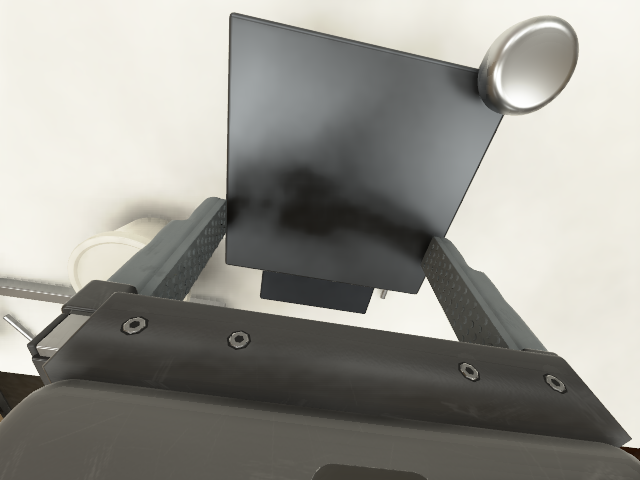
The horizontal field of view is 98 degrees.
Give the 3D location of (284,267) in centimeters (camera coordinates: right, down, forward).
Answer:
(-2.1, 1.6, 16.5)

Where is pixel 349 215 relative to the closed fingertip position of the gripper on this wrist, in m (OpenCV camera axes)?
(0.010, -0.010, -0.006)

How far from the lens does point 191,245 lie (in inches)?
4.13

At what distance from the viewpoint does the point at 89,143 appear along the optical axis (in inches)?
9.01

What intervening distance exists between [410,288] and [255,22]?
0.153 m

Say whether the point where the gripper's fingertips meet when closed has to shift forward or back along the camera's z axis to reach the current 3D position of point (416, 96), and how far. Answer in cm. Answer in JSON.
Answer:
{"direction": "back", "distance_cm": 3.5}

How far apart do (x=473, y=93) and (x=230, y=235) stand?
133 millimetres

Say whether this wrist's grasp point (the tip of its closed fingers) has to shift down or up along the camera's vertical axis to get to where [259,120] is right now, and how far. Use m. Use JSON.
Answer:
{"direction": "up", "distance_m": 0.050}

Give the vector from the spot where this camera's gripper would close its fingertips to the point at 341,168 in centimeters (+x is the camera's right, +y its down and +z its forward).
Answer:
(0.5, -3.1, -1.9)

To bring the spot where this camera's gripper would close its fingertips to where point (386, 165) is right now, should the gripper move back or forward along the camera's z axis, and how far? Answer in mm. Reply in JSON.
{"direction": "back", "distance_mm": 20}

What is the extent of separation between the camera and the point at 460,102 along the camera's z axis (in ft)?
0.390

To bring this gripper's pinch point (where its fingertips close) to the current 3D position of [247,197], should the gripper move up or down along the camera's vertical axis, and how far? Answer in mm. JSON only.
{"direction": "up", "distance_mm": 18}

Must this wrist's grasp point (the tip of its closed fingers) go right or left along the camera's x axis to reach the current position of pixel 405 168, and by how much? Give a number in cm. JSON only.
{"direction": "right", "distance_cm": 3.6}

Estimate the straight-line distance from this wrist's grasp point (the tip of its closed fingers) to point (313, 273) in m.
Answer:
0.029

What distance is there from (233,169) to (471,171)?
115 mm

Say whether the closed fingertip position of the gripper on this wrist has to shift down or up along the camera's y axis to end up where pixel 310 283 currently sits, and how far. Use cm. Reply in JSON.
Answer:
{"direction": "down", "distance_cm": 3.4}

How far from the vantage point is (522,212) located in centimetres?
25.4

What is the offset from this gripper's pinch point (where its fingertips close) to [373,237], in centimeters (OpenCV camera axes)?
(2.4, 0.2, 0.1)

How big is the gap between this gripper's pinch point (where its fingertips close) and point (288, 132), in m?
0.056

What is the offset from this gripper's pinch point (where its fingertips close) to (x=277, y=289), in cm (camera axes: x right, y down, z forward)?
(-3.5, 3.8, 4.5)
